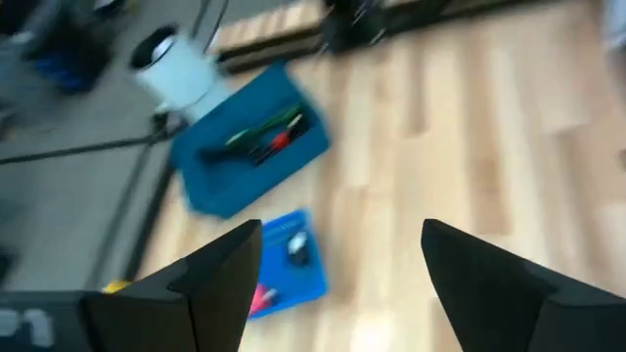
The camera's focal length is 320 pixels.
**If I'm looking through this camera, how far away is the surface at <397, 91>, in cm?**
51.7 centimeters

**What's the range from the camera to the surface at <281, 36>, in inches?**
26.8 inches

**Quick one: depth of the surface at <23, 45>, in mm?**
2541 millimeters

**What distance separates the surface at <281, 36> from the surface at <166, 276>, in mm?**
697 millimeters

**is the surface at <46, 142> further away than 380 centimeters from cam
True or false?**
false

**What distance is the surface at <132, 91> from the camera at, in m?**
2.594 meters

